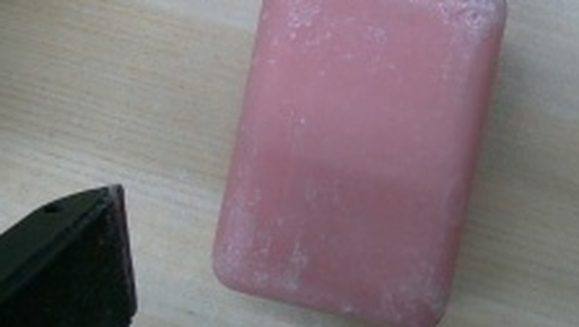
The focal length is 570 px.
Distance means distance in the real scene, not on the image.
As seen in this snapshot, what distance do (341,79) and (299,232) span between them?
0.033 m

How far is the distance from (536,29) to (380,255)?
0.233ft

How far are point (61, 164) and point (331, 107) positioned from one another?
0.087 metres

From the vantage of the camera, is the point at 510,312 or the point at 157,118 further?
the point at 157,118

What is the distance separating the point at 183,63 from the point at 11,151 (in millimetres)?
56

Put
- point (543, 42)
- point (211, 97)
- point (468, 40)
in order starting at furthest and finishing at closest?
point (211, 97), point (543, 42), point (468, 40)

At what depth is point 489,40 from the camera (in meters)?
0.112

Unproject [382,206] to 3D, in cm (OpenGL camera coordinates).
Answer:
(1.9, -0.9, -11.5)

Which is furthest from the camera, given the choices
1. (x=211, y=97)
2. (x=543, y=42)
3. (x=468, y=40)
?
(x=211, y=97)

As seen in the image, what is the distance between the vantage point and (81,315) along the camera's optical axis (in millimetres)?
80

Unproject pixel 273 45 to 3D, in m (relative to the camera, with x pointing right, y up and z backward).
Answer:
(-0.003, 0.025, -0.121)

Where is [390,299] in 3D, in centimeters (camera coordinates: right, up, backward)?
(2.1, -2.8, -11.4)

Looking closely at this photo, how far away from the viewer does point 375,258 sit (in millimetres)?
115

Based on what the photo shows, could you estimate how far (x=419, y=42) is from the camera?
0.114 m

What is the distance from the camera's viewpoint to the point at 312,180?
119 mm

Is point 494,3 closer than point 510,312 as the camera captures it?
Yes

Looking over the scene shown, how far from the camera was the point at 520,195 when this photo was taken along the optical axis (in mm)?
136

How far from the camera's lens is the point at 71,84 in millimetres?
165

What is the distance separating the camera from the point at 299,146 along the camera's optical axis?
0.392ft

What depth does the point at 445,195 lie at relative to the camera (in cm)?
11.2

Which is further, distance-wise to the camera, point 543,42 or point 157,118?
point 157,118

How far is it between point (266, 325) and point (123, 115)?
6.9 centimetres
